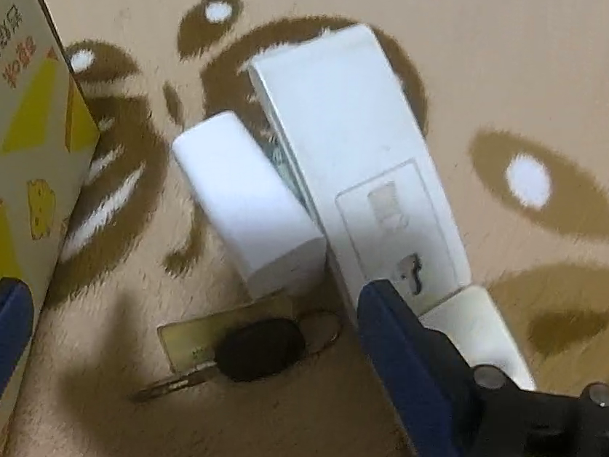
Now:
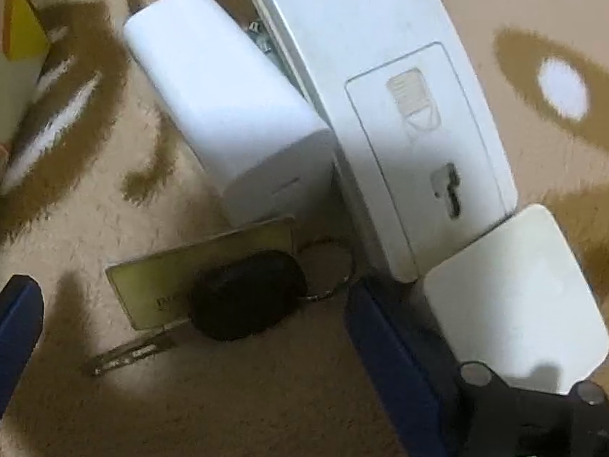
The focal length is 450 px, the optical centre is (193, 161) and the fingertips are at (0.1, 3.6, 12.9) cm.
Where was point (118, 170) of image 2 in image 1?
[160, 248]
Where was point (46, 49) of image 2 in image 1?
[96, 138]
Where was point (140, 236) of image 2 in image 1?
[178, 301]
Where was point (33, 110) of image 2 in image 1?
[86, 192]
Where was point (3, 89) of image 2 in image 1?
[64, 175]
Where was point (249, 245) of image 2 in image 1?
[262, 313]
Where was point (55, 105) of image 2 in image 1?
[106, 189]
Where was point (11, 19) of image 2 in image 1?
[71, 116]
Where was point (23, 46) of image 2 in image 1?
[80, 138]
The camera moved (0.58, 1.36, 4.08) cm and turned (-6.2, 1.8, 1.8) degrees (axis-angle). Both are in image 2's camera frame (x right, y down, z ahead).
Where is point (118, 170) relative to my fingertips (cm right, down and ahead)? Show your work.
In image 1: (160, 248)
Lens distortion: small
Without the rotation = (160, 248) rotated by (6.2, -1.8, -1.8) degrees = (148, 200)
Shift in x = 148 - 118 = 30 px
Pixels from centre = 148 - 193 = -45 px
Depth = (focal length * move right - pixels from centre * move ahead) / shift = (450 * 0.58 - (-45) * 4.08) / 30 = (261 - (-183.6)) / 30 = 444.6 / 30 = 14.8 cm
Right of the camera = (x - centre x) * depth / focal length = (118 - 193) * 14.8 / 450 = -2.5 cm
Down from the camera = (y - centre y) * depth / focal length = (170 - 161) * 14.8 / 450 = 0.3 cm
Offset = (right, down, depth) - fingertips = (-2.5, 0.3, 14.8) - (0.1, 3.6, 12.9) = (-2.6, -3.3, 1.9) cm
Is that point where the fingertips would close? no
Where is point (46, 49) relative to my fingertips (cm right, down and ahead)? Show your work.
In image 1: (96, 138)
Lens distortion: too large to triangulate
Depth: about 18.3 cm
Right of the camera: about -6.4 cm
Down from the camera: about -4.9 cm
Offset = (right, down, depth) - fingertips = (-6.4, -4.9, 18.3) - (0.1, 3.6, 12.9) = (-6.5, -8.5, 5.4) cm
Is that point where the fingertips would close? no
